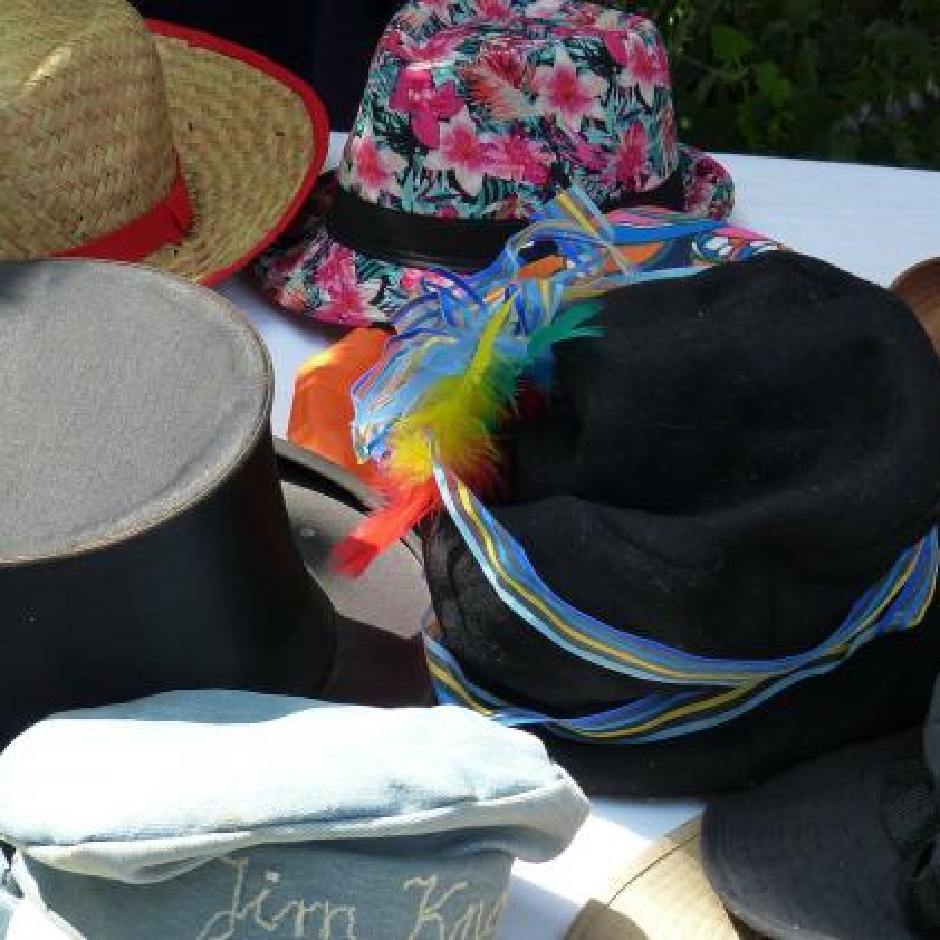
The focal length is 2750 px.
Pixel <396, 492> is how far from the camera, in centimetres? Tell me briefly.
About 125.3 cm.
Tell me how far into the scene the black fabric hat near <726, 516> sits, measured from the camera. Report lengths in centimetres. Tell me briefly.
About 117.2 cm.
How much distance separates the camera from pixel <371, 751>, in centimetres? Answer in a sentence.
Pixel <371, 751> sits about 105.5 cm away.
How far is pixel <865, 389> from where the picture was taken, in centimetres? Answer in a sentence.
The camera is 120.5 cm from pixel <865, 389>.
Let me know the depth of pixel <583, 577>. Report lengths in centimetres. Answer in a sentence.
It's roughly 118.4 cm from the lens.
